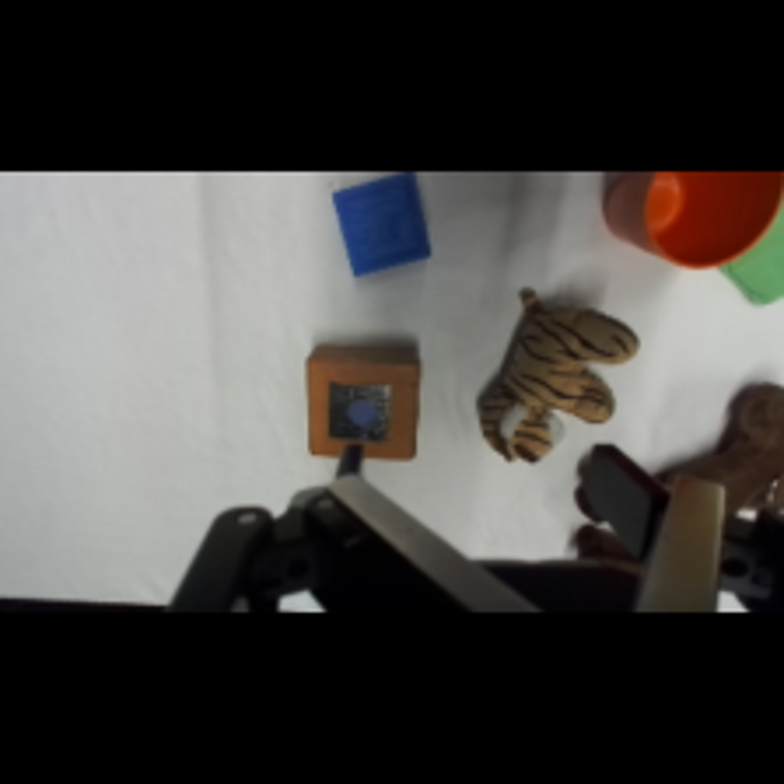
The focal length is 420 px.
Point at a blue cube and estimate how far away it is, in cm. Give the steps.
Position in the image: (383, 222)
Edges: (343, 234), (421, 215)
Size in the image = √((421 - 343)² + (234 - 215)²) = 80 px
Real size ≈ 5.2 cm
Depth = focal length × real size / size in the image = 420 × 5.2 / 80 = 27.3 cm
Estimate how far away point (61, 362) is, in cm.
36.5
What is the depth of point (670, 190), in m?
0.310
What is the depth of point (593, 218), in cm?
31.9
